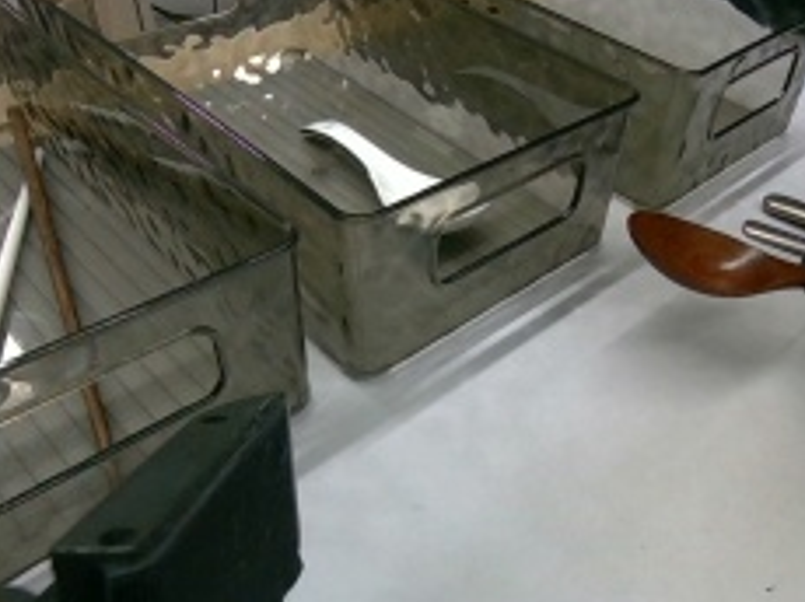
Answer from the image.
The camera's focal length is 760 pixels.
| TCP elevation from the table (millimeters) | 133 |
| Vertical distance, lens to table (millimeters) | 220 |
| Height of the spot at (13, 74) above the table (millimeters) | 31 |
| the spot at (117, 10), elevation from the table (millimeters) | 45 |
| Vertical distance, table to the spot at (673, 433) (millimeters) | 0 |
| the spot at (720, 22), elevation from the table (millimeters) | 44 |
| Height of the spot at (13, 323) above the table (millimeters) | 0 |
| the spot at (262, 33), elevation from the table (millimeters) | 15 |
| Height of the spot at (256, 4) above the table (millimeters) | 31 |
